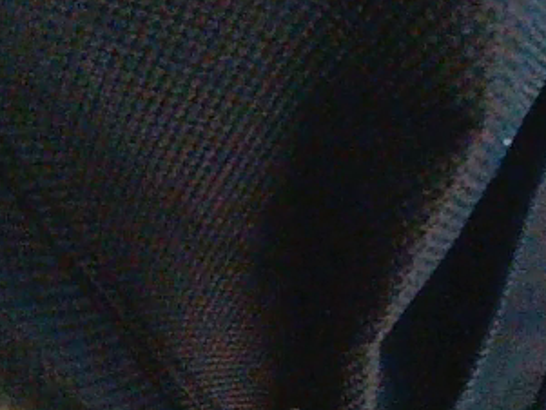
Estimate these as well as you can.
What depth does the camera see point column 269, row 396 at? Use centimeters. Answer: 9.1 cm
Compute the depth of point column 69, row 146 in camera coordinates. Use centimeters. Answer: 7.5 cm
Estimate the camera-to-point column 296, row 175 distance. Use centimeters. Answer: 8.3 cm
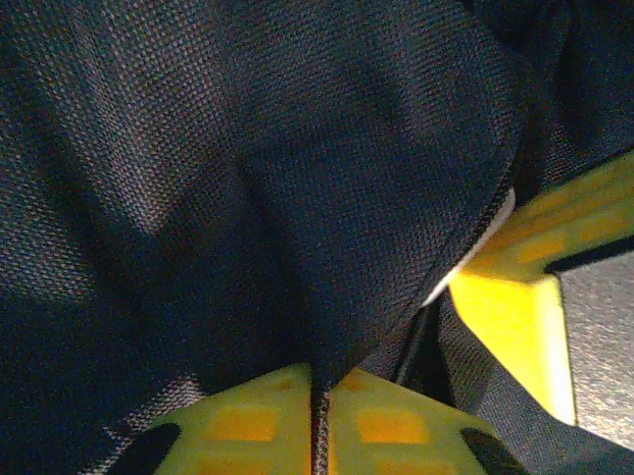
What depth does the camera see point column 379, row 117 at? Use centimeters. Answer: 9.2 cm
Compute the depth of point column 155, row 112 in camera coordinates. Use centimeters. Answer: 8.3 cm
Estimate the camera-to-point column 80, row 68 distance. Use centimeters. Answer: 7.8 cm
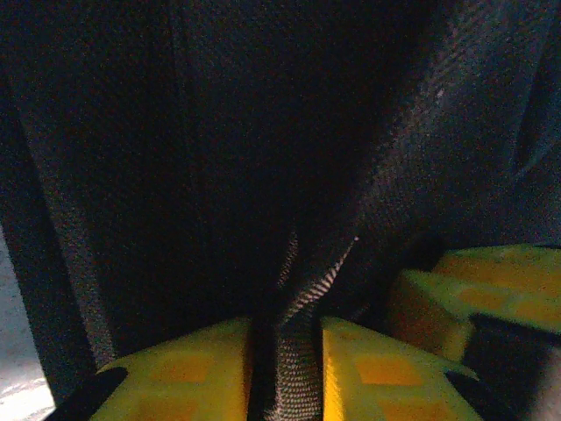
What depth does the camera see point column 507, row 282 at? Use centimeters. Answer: 9.4 cm
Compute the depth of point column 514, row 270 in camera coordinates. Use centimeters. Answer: 9.4 cm
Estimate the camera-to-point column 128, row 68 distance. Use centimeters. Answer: 7.0 cm
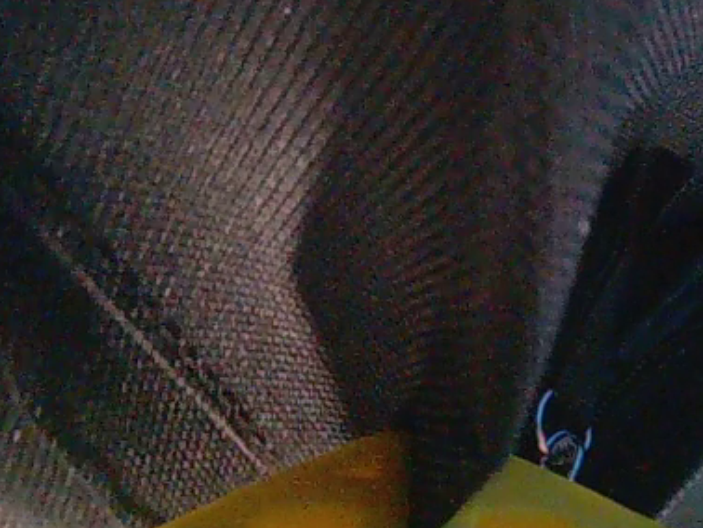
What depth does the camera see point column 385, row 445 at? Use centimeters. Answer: 8.6 cm
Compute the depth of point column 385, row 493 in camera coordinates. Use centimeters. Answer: 7.5 cm
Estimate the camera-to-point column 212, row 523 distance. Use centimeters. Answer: 7.0 cm
